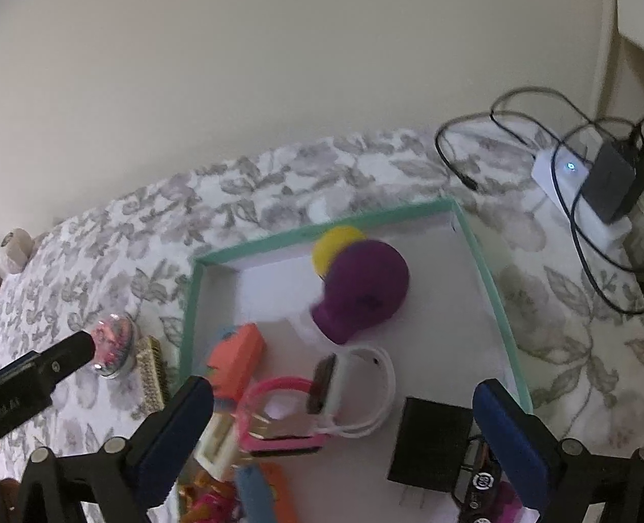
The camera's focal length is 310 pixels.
Camera distance of the spot at pixel x=547, y=345? Reply in plain English. Maybe 17.4 centimetres.
Camera distance of the spot at pixel x=360, y=387? Reply in plain English. Maybe 19.5 centimetres.
Camera distance of the spot at pixel x=532, y=338? Reply in plain English. Maybe 18.1 centimetres.
